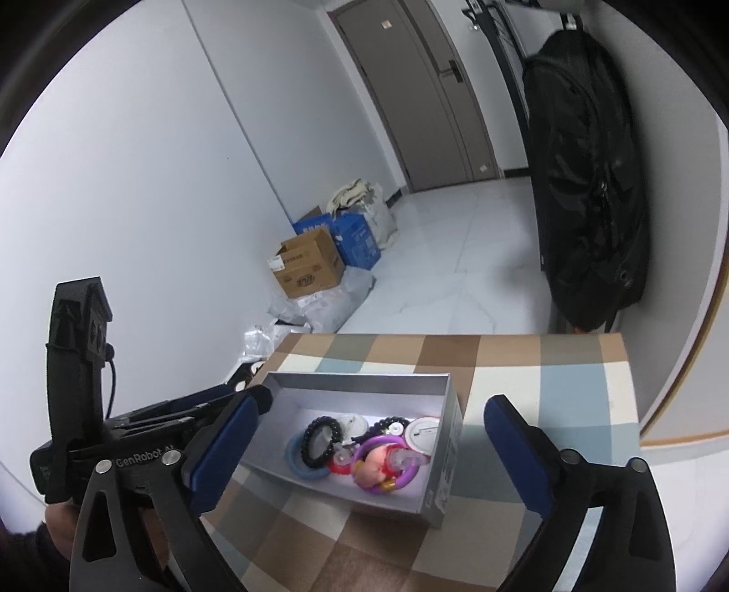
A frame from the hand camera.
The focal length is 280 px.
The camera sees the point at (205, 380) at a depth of 951 mm.
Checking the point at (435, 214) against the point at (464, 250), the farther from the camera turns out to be the point at (435, 214).
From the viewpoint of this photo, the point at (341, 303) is 1138 mm away.
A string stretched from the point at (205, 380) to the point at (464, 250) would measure 1283 mm.
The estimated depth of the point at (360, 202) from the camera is 1375 mm.
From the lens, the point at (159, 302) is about 799 mm away.
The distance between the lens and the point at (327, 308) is 1101 mm.
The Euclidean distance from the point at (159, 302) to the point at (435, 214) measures 1659 mm.
